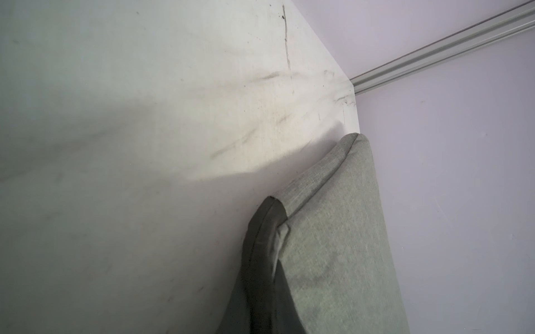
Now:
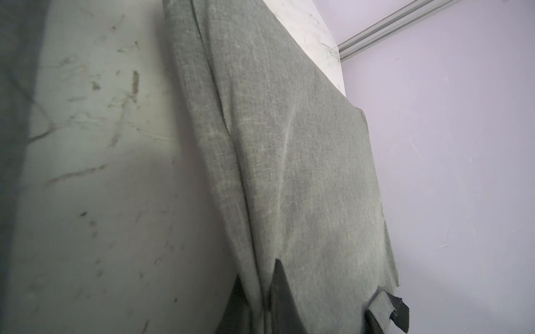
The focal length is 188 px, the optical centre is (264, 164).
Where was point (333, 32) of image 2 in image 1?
[347, 67]
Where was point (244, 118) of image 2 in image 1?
out of view
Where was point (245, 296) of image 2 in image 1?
on the gripper
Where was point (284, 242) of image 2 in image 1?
out of view
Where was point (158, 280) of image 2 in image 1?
out of view
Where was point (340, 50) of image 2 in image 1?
[355, 86]
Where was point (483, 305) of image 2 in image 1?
out of view
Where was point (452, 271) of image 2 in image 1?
out of view
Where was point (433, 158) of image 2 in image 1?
[461, 225]
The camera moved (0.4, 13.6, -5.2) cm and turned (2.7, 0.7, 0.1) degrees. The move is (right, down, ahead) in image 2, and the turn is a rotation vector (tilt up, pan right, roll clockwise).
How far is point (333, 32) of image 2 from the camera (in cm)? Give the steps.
Same point in image 1: (347, 67)
Lens distortion: small, but non-square pixels can throw off triangulation
Depth ≈ 48.0 cm
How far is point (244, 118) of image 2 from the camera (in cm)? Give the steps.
Same point in image 1: out of view, so can't triangulate
Depth ≈ 8.7 cm
